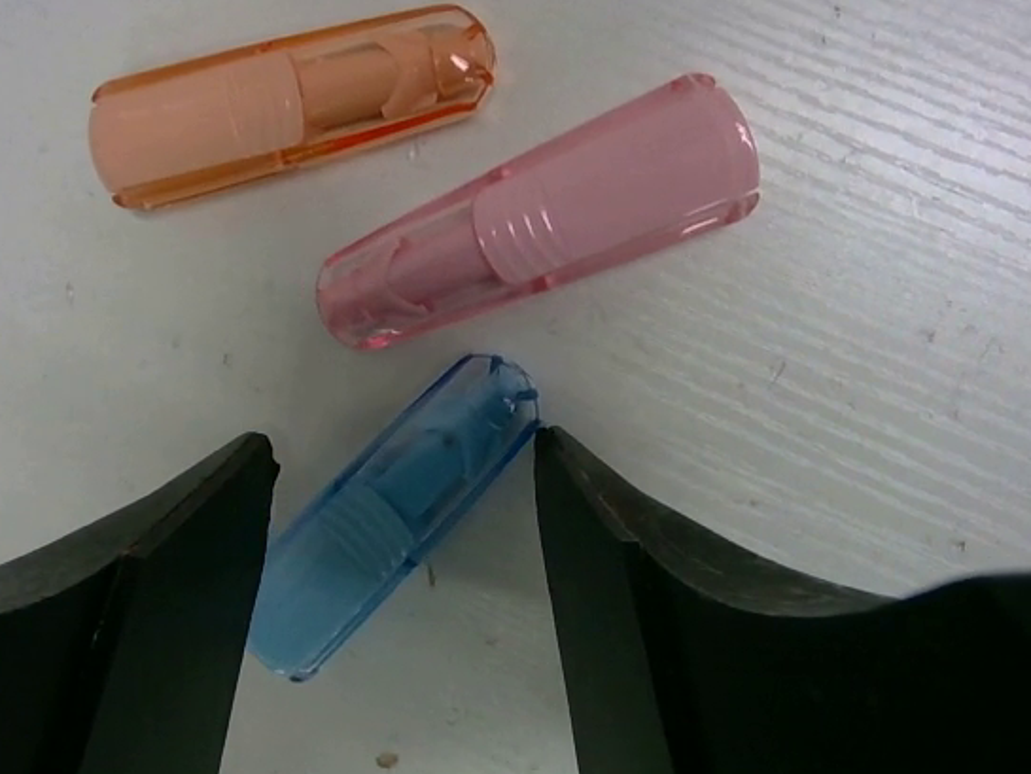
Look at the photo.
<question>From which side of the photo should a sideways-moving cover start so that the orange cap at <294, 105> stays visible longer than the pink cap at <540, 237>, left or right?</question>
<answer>right</answer>
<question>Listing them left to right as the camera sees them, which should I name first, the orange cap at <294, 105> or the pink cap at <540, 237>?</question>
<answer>the orange cap</answer>
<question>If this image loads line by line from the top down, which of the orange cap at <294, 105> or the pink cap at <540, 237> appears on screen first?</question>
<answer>the orange cap</answer>
